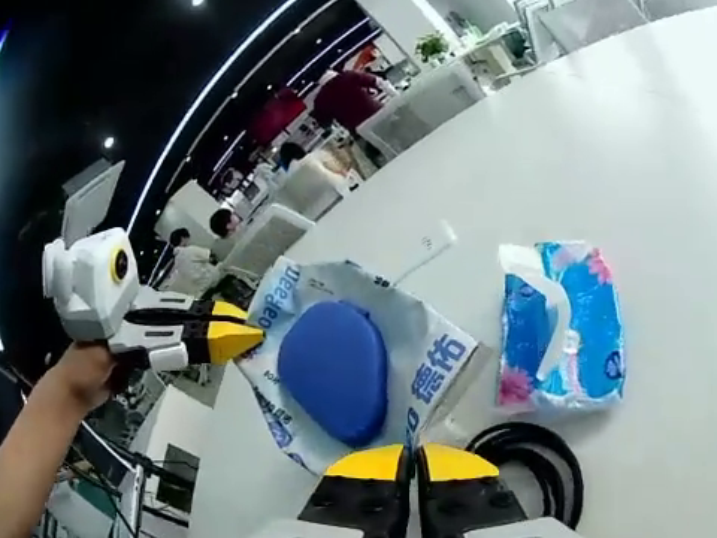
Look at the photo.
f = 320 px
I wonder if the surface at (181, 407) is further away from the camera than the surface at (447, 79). yes
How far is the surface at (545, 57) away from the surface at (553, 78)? 95.3 centimetres
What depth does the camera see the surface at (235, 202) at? 365.9 centimetres
